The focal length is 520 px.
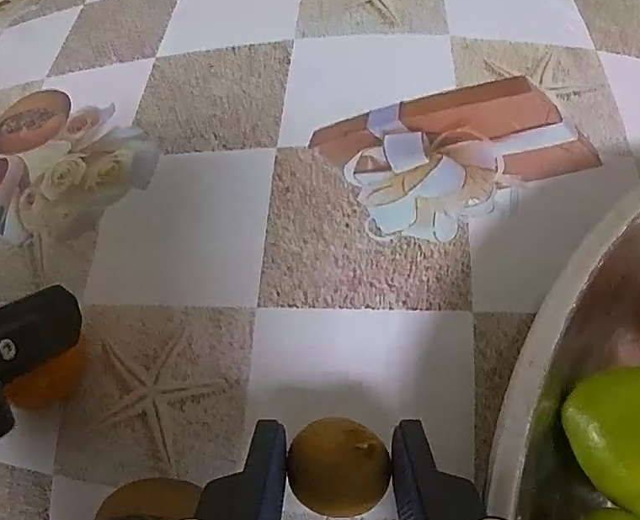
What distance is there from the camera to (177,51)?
22.0 centimetres

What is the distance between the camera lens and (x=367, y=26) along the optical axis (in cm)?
20.9

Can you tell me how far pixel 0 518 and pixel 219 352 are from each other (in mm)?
102

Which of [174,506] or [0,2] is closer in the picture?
[174,506]

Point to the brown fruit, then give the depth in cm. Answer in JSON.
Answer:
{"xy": [340, 466], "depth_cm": 11.1}

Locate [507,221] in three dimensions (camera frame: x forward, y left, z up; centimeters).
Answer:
(16.0, -6.1, 1.3)

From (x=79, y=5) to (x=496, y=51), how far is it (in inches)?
9.26

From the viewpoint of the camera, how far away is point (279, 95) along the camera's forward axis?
0.197m

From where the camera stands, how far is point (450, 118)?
0.181m

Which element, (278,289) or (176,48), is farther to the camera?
(176,48)

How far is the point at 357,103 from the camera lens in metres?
0.189

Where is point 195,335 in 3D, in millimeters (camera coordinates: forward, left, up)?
(159, 39, -23)

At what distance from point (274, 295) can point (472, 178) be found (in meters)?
0.077

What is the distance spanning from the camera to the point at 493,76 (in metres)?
0.188

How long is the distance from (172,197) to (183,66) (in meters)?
0.072

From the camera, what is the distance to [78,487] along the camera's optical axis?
14.1 centimetres

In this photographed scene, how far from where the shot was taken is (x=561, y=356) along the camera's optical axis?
0.368 feet

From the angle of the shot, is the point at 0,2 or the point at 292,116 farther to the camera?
the point at 0,2
